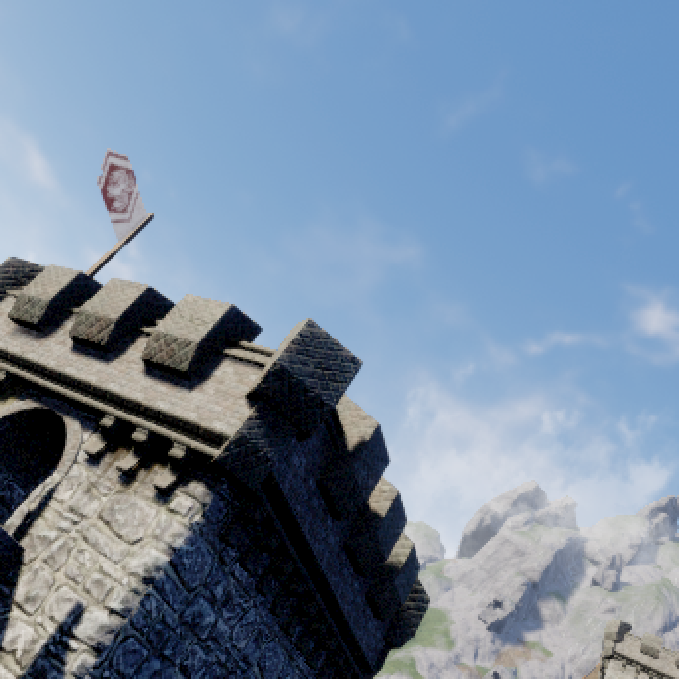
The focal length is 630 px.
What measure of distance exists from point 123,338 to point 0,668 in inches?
274

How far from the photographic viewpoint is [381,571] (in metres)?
16.4

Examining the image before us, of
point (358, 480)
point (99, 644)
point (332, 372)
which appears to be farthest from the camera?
point (358, 480)

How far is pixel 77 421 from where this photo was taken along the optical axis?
12.6 m

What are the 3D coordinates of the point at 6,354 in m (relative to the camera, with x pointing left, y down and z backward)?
(8.15, 0.38, -14.27)

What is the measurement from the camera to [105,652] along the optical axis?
29.9 feet

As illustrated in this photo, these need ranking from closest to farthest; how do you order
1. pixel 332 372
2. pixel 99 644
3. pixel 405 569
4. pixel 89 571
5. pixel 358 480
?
pixel 99 644 < pixel 89 571 < pixel 332 372 < pixel 358 480 < pixel 405 569

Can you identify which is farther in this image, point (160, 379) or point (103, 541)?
point (160, 379)

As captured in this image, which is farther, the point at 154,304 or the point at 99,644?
the point at 154,304

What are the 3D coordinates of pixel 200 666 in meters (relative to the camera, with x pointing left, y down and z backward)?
(2.62, 6.09, -11.24)

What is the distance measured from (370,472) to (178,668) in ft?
17.5

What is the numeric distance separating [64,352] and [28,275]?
4.36m

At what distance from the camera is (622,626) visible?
59.7 m

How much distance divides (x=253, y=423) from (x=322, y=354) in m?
1.85

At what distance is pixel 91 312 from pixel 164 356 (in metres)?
2.73

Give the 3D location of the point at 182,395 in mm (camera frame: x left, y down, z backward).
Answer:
(3108, 1122, -11933)

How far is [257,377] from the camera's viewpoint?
1172 centimetres

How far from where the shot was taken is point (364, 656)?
1677 centimetres

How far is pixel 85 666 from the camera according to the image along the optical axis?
893 cm

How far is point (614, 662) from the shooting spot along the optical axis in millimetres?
58446

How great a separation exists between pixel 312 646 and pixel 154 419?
745cm

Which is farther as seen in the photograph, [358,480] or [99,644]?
[358,480]

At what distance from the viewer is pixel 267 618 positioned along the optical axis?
13038mm
